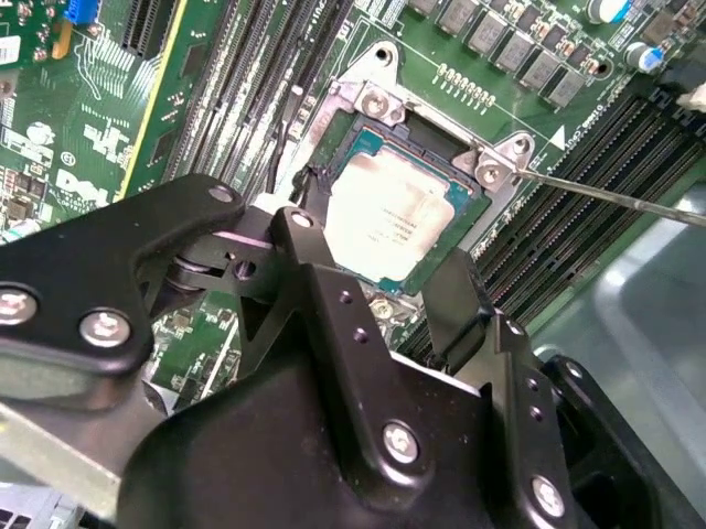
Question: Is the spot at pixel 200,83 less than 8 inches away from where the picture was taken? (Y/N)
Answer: Y

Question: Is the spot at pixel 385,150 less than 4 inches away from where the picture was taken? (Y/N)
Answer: N

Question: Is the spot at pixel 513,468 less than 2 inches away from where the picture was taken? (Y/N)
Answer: N

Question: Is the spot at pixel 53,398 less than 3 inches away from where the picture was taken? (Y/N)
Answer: Y

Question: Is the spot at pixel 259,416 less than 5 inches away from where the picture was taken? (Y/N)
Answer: Y

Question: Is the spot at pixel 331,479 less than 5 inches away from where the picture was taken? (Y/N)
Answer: Y

